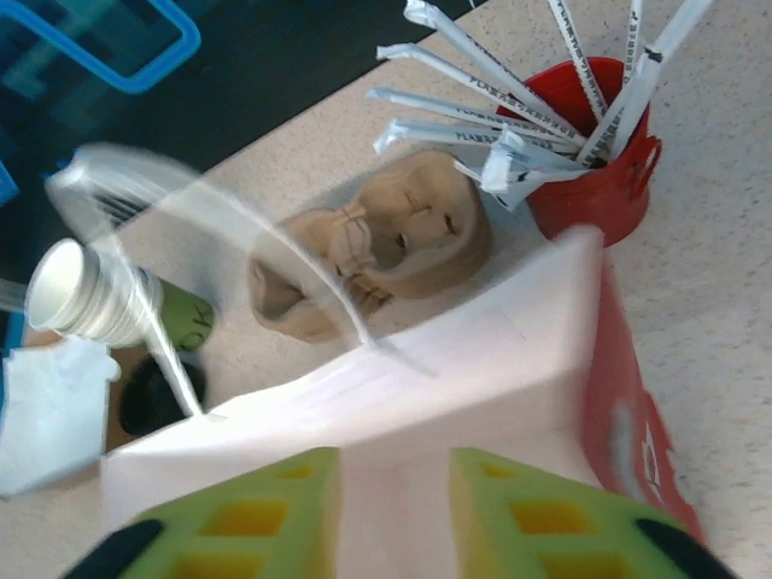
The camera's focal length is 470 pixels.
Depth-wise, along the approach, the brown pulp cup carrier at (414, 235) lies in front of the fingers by 32.4 centimetres.
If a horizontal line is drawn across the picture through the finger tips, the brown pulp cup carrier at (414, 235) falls above it.
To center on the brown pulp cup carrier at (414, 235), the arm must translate right.
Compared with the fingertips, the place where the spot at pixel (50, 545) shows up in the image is lower.
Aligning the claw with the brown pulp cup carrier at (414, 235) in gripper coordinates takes 2.0 centimetres to the right and 6.4 centimetres down.
